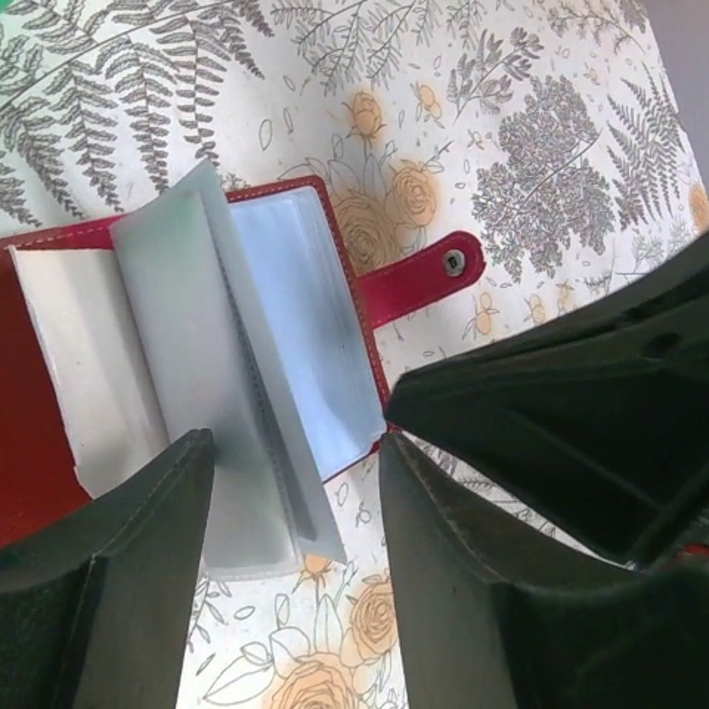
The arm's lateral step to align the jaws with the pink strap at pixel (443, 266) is 5.3 cm to the right.
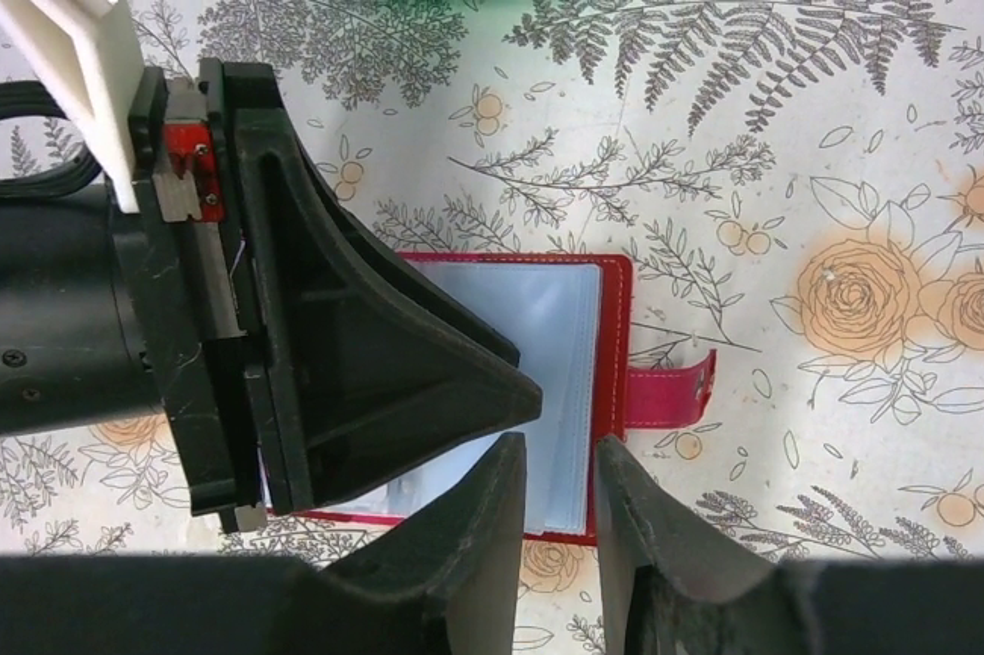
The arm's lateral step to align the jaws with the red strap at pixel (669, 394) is 3.8 cm to the right.
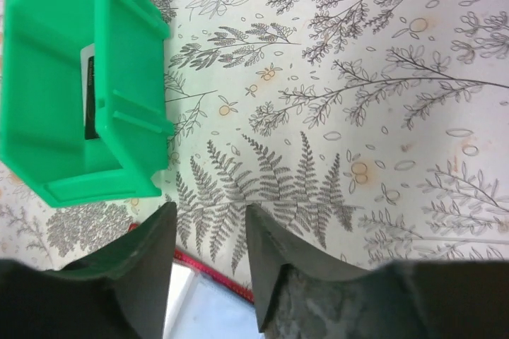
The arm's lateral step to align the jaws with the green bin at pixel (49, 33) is 15.2 cm to the left.
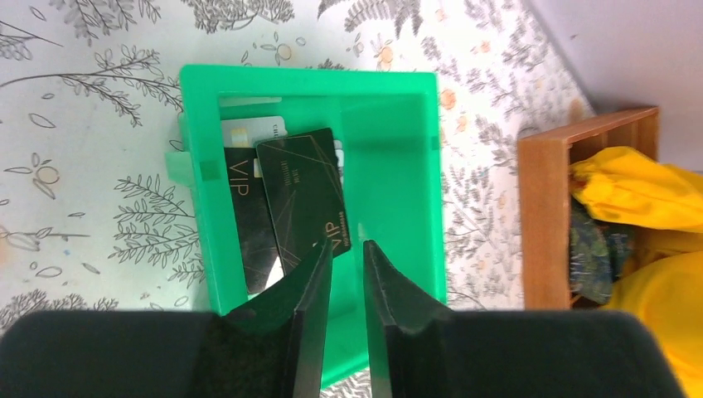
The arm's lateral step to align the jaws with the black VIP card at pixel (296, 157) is 3.2 cm to the left.
